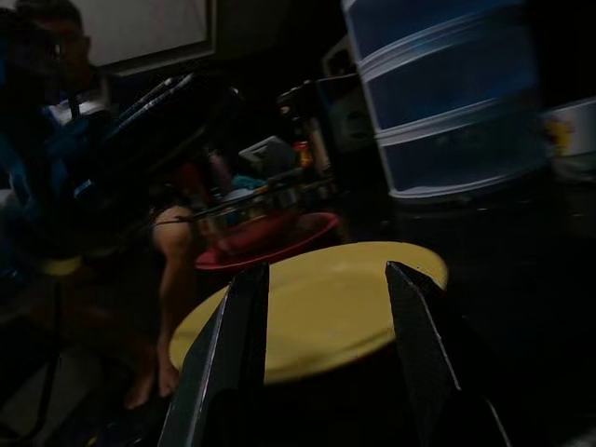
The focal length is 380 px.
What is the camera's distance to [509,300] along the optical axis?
0.764 feet

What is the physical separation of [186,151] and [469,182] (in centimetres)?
43.3

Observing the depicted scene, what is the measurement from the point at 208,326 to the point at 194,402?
0.017 m

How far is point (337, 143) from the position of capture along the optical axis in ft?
2.784

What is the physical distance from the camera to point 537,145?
495mm

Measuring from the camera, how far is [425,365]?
79 mm

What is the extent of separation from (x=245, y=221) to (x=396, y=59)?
302 millimetres

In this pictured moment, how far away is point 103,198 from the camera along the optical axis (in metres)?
0.184

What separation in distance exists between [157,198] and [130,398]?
1.100 meters

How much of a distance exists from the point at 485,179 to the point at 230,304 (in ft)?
1.629

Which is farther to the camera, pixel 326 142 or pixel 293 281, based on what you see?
pixel 326 142

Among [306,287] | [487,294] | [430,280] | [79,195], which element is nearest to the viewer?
[430,280]

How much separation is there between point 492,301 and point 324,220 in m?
0.341

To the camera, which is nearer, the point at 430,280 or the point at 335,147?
the point at 430,280

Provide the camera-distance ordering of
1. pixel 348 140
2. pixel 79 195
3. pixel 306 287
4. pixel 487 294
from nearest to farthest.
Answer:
pixel 79 195, pixel 487 294, pixel 306 287, pixel 348 140

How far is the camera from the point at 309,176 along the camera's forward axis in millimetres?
1010

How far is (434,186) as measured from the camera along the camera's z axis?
1.802ft

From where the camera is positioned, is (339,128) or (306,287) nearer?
(306,287)

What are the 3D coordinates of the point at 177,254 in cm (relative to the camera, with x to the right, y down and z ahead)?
(-32.7, 11.2, 101.3)

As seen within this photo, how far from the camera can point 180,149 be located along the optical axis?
0.605ft

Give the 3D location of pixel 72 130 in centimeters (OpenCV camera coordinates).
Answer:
(-10.9, -3.9, 18.2)

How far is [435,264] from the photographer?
266 mm

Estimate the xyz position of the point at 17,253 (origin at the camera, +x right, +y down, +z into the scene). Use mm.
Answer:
(-145, 21, 194)
